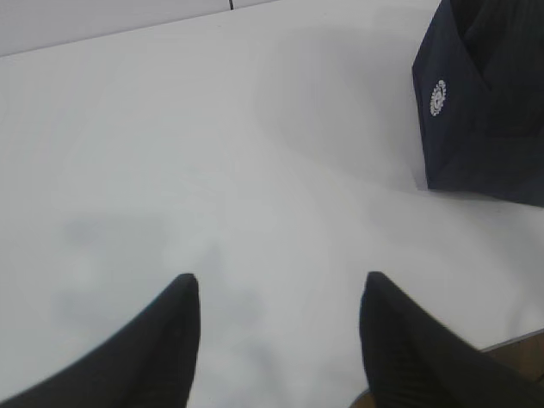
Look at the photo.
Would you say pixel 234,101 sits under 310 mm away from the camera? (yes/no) No
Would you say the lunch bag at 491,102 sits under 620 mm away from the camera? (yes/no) Yes
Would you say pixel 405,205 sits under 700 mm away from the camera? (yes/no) Yes
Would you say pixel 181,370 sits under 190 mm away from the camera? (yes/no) Yes
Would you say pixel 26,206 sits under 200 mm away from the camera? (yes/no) No
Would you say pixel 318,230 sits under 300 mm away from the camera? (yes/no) No
